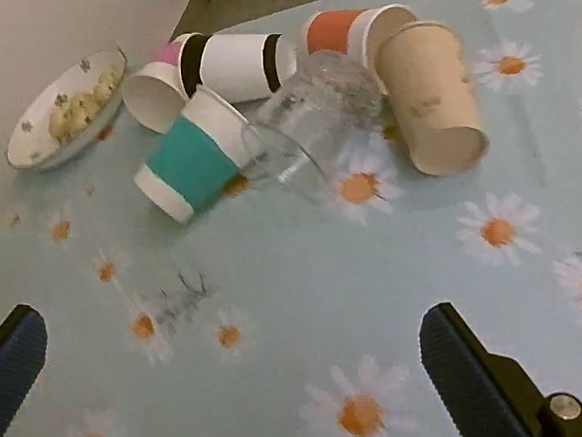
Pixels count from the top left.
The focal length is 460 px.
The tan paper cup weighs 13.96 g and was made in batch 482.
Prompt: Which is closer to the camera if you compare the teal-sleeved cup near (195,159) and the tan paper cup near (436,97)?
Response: the tan paper cup

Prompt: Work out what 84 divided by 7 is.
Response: It is 12.

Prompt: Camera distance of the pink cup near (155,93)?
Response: 43.6 cm

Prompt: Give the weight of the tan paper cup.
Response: 13.96 g

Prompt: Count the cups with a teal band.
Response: There is one cup with a teal band.

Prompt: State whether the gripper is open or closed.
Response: The gripper is open.

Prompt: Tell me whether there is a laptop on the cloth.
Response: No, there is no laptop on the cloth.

